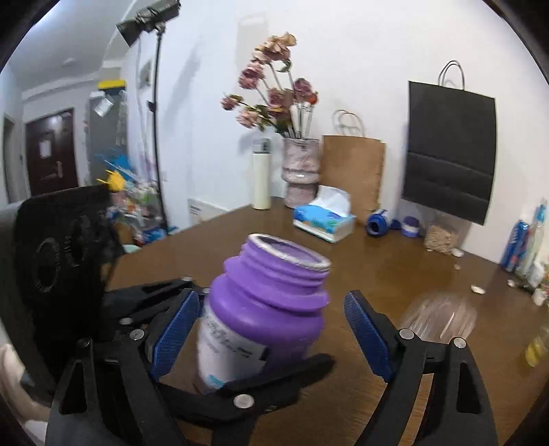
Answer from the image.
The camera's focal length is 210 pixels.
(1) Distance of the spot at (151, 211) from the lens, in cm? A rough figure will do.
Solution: 164
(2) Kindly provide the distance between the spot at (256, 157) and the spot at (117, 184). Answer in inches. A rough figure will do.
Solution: 78
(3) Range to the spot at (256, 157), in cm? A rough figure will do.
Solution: 63
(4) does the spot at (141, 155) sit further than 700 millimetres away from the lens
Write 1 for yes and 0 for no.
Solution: 1
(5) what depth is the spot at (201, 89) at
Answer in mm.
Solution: 931
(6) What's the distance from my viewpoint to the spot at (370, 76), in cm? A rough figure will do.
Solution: 46
